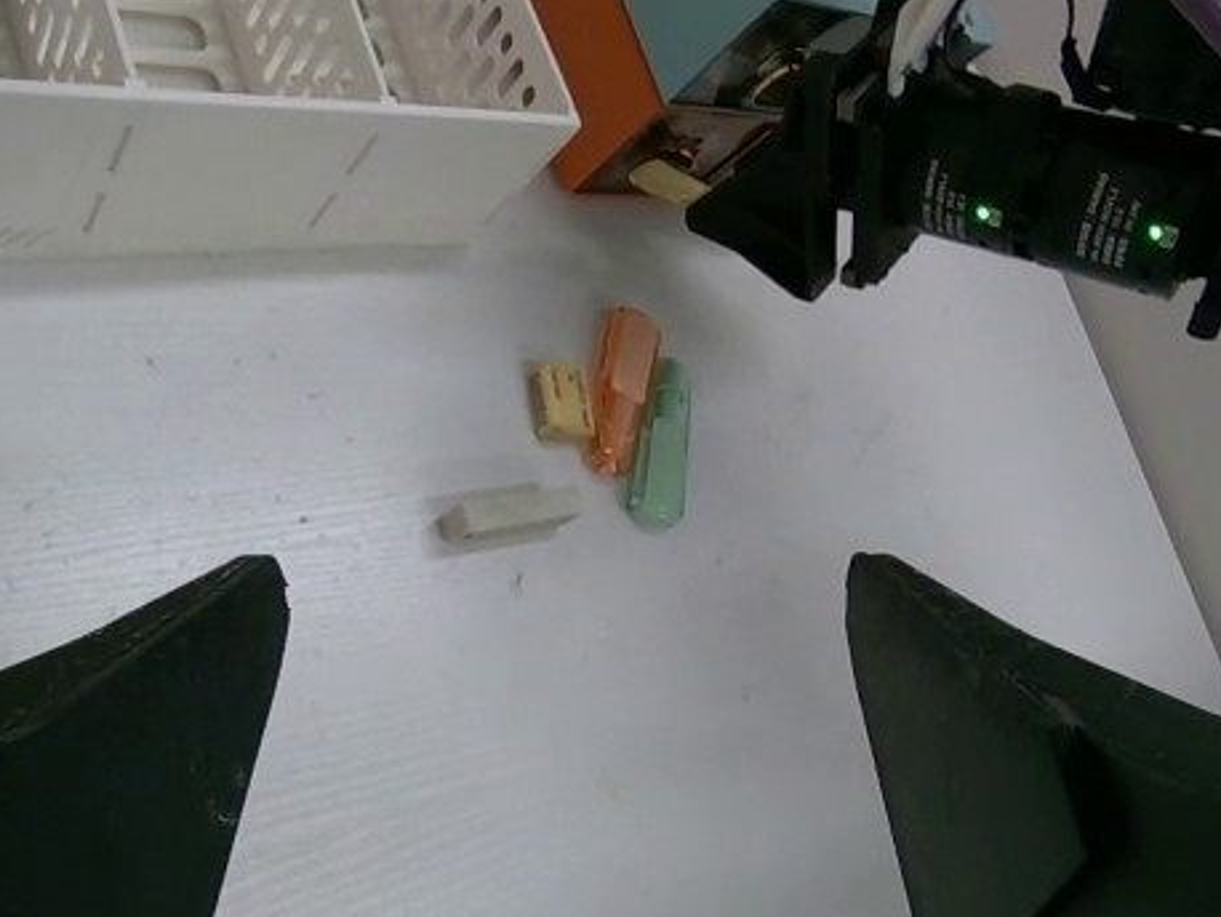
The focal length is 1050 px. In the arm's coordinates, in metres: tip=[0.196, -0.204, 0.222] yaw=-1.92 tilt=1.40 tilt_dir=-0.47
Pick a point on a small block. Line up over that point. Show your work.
Small block: pixel (529, 513)
Where the gripper would land: (162, 794)
Offset right in the picture ~ 0.112 m
Offset up in the picture ~ 0.112 m
Picture right, in the arm's axes = (cos(yaw), sin(yaw)) = (cos(-1.92), sin(-1.92)) = (-0.342, -0.940)
Picture up, in the arm's axes = (-sin(yaw), cos(yaw)) = (0.940, -0.342)
Move = offset right * picture right + offset up * picture up = 0.112 * (-0.342, -0.940) + 0.112 * (0.940, -0.342) = (0.067, -0.144) m
Goal = tip + move = (0.196, -0.204) + (0.067, -0.144) = (0.263, -0.348) m
Length of the move = sqrt(0.067**2 + (-0.144)**2) = 0.159 m
Lined up before moving (within 0.02 m)? 0.159 >= 0.02, so no
